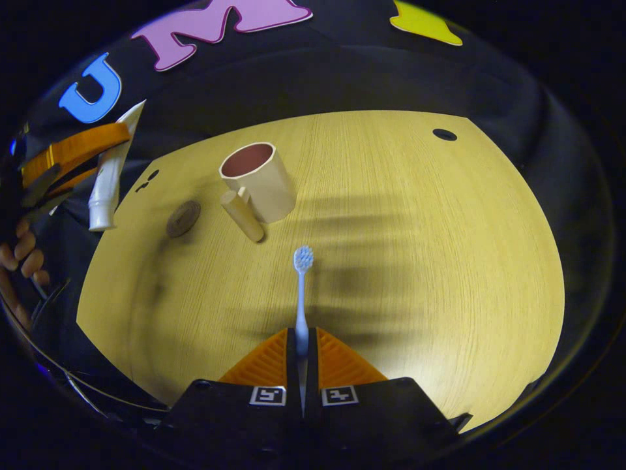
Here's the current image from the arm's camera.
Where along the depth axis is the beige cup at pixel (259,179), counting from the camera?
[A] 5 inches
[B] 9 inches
B
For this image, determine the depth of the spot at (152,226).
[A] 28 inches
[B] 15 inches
B
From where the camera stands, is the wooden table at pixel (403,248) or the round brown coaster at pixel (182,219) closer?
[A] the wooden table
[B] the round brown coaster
A
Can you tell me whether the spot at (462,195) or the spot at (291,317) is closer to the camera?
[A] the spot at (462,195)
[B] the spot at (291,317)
B
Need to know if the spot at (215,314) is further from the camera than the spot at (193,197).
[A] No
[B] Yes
A
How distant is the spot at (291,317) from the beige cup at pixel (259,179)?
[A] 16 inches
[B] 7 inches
B
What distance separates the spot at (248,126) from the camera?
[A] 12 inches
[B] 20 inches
B
